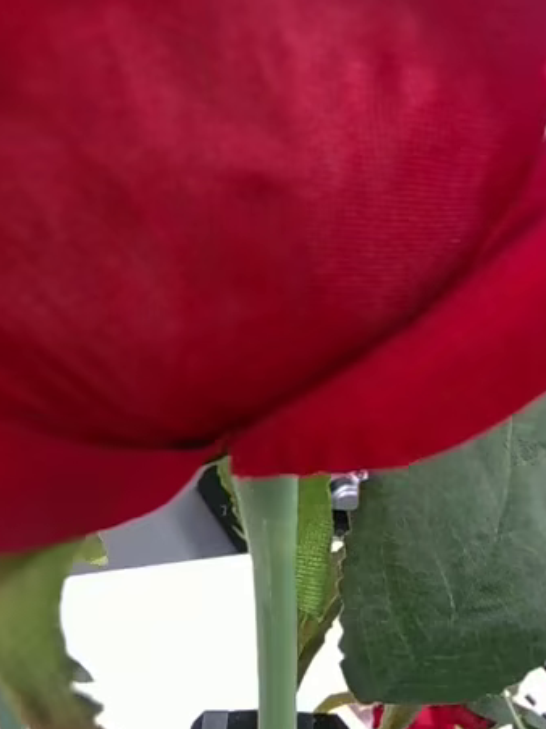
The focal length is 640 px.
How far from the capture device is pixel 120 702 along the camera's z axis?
0.508 metres

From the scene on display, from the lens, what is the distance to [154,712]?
51.7 cm

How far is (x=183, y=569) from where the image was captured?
2.339 ft

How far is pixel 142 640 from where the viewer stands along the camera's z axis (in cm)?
58.3

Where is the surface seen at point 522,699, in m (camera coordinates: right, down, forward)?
(0.294, 0.394, 0.711)

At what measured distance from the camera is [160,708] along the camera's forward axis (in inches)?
20.65

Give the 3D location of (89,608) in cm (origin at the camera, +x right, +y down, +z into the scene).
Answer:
(-17.4, 23.2, 58.3)

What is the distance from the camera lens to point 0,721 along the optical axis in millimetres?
436

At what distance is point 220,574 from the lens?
2.446ft

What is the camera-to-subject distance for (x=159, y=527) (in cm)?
212.9

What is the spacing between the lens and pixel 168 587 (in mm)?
673
